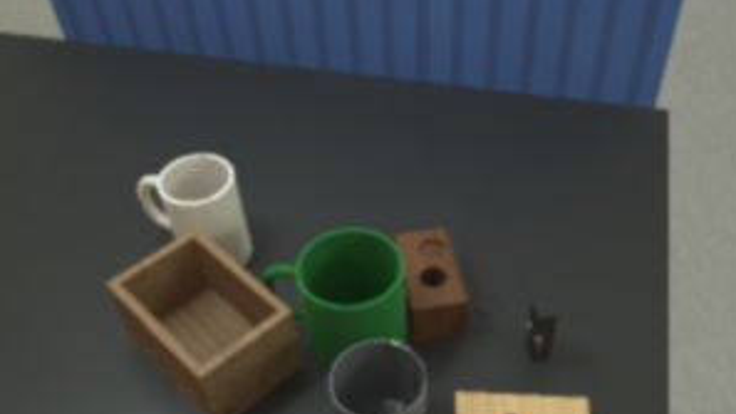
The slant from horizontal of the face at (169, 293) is 89 deg.
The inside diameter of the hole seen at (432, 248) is 2.4 centimetres.
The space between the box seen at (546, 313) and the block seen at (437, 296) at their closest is 5.1 centimetres.
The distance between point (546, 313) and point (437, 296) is 9.3 centimetres.
